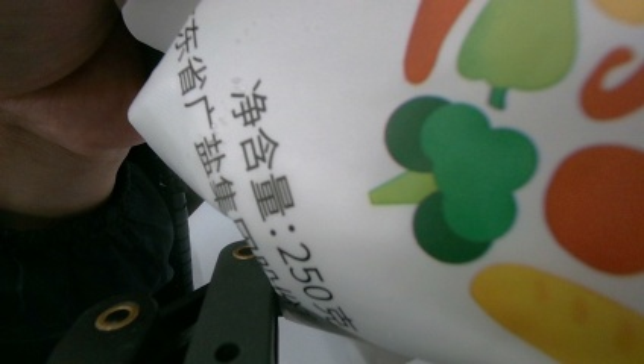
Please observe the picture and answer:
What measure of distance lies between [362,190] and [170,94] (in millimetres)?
52

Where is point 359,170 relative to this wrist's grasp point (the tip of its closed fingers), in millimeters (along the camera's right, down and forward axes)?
(-2, -8, -55)

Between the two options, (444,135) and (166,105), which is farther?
(166,105)

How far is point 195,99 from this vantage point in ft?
0.24

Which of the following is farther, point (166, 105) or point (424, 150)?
point (166, 105)

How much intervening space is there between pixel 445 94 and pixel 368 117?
1.3 cm

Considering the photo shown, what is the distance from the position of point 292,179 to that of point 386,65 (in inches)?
1.03

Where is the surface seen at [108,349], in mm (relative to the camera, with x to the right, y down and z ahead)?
(-42, 34, 65)

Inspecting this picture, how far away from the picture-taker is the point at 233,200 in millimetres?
73

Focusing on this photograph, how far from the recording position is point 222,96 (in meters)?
0.07

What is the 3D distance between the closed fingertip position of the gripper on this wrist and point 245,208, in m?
0.05

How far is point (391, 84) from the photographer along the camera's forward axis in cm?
5.3

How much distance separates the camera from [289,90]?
0.06 meters

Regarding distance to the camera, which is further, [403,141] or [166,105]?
[166,105]

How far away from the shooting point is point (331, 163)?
59mm

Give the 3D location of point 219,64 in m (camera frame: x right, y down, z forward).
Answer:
(-0.021, -0.025, 0.069)

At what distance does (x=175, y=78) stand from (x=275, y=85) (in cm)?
2.9

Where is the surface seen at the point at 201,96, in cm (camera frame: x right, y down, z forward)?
(-2.7, -1.9, 7.3)

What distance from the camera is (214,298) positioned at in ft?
0.25

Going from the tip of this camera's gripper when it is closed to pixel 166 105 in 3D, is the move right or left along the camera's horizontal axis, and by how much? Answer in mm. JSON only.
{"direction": "left", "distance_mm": 46}

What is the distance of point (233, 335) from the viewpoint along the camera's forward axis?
0.07 meters

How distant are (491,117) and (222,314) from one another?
0.06 meters

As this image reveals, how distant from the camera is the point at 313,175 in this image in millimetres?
61

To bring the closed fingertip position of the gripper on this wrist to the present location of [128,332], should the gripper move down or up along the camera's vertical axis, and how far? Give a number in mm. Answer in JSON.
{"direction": "down", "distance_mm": 25}
